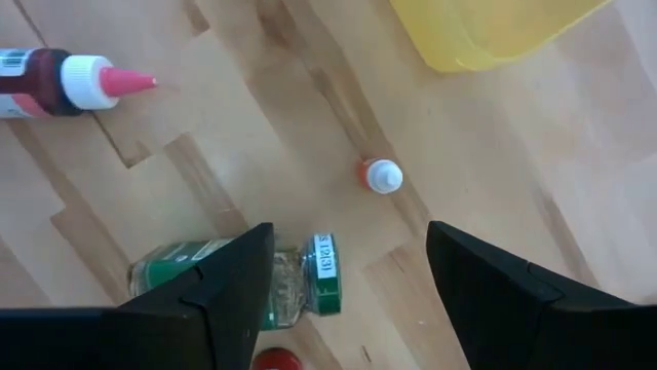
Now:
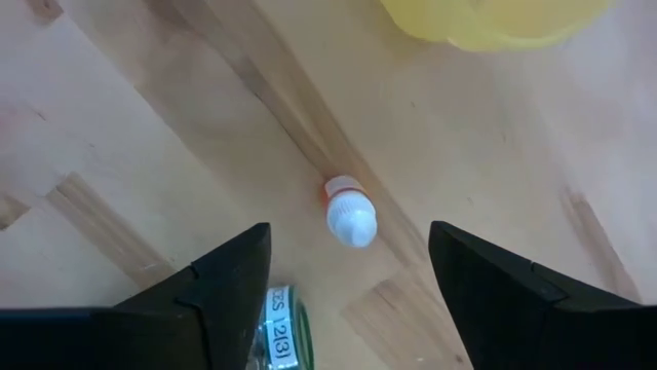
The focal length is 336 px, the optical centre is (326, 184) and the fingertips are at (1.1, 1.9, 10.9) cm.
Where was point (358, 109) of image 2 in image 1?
[392, 112]
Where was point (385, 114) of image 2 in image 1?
[410, 118]
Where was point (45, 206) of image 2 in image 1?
[162, 154]
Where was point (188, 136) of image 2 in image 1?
[272, 116]
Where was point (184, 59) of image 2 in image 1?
[280, 65]
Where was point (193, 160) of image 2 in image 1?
[272, 133]
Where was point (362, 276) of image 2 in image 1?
[382, 241]
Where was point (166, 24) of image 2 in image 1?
[272, 41]
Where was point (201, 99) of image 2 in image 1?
[286, 92]
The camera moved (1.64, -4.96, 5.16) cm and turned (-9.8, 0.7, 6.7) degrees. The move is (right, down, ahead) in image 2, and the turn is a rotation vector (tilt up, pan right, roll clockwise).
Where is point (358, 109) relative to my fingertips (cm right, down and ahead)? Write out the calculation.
Match in image 1: (392, 112)
Lens distortion: small
Corrected for the turn = (392, 112) rotated by (9.8, -0.7, -6.7) degrees = (379, 42)
Parallax in y = 42 - 109 = -67 px
Pixels from centre = 42 - 184 = -142 px
Depth = (focal length * move down - pixels from centre * move ahead) / parallax = (336 * (-4.96) - (-142) * 5.16) / (-67) = (-1666.56 - (-732.72)) / (-67) = -933.84 / (-67) = 13.9 cm
Right of the camera = (x - centre x) * depth / focal length = (358 - 326) * 13.9 / 336 = 1.3 cm
Down from the camera = (y - centre y) * depth / focal length = (109 - 184) * 13.9 / 336 = -3.1 cm
Offset = (right, down, depth) - fingertips = (1.3, -3.1, 13.9) - (1.1, 1.9, 10.9) = (0.2, -5.0, 3.0) cm
Would closing now pinch that exact spot? no
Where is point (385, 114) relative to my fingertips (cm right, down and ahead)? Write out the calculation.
Match in image 1: (410, 118)
Lens distortion: small
Corrected for the turn = (410, 118) rotated by (9.8, -0.7, -6.7) degrees = (398, 46)
Parallax in y = 46 - 114 = -68 px
Pixels from centre = 46 - 184 = -138 px
Depth = (focal length * move down - pixels from centre * move ahead) / parallax = (336 * (-4.96) - (-138) * 5.16) / (-68) = (-1666.56 - (-712.08)) / (-68) = -954.48 / (-68) = 14.0 cm
Right of the camera = (x - centre x) * depth / focal length = (385 - 326) * 14.0 / 336 = 2.5 cm
Down from the camera = (y - centre y) * depth / focal length = (114 - 184) * 14.0 / 336 = -2.9 cm
Offset = (right, down, depth) - fingertips = (2.5, -2.9, 14.0) - (1.1, 1.9, 10.9) = (1.4, -4.8, 3.1) cm
Would closing now pinch that exact spot? no
